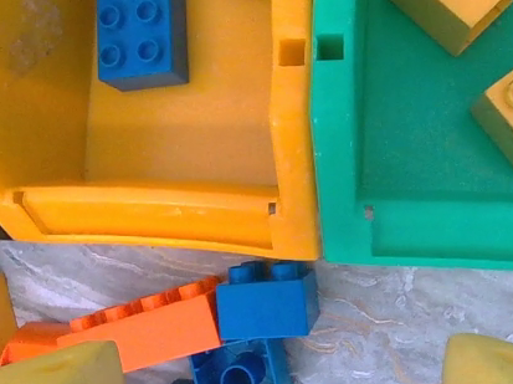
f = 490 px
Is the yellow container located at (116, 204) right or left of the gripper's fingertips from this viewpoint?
left
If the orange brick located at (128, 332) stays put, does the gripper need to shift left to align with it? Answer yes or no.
yes
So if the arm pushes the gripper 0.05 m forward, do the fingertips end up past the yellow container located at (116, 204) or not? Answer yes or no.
no
